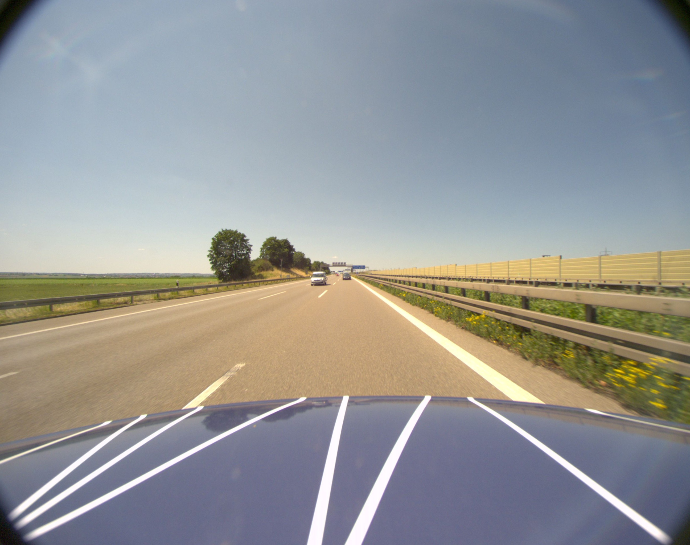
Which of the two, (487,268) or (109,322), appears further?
(487,268)

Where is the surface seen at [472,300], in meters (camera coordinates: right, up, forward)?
(4.15, -0.84, 7.96)

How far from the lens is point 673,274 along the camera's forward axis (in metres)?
20.8

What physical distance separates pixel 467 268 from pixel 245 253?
172 ft

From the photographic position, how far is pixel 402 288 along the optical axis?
14476 mm

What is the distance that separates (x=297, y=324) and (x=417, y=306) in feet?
15.9

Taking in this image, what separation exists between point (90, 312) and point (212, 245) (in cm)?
4990

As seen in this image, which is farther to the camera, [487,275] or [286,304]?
[487,275]

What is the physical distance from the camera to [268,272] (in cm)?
6463

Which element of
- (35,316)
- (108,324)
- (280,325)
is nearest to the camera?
(280,325)

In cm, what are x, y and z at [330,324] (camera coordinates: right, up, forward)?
(-52, -160, 786)

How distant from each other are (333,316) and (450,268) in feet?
207

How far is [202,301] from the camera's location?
53.0 feet

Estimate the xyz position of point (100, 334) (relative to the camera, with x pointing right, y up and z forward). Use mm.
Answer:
(-7458, -1805, 7361)

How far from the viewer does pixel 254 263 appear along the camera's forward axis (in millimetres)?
67309

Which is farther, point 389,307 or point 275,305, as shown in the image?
point 275,305

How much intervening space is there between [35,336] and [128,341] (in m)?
3.82

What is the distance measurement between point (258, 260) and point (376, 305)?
63839mm

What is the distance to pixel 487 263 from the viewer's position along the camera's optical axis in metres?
48.1

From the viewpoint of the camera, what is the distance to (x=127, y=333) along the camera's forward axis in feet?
24.7

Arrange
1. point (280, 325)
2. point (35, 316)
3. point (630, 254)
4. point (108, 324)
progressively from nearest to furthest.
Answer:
point (280, 325) < point (108, 324) < point (35, 316) < point (630, 254)

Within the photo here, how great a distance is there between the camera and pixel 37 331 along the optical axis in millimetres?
8207

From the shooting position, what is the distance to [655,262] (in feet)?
72.1
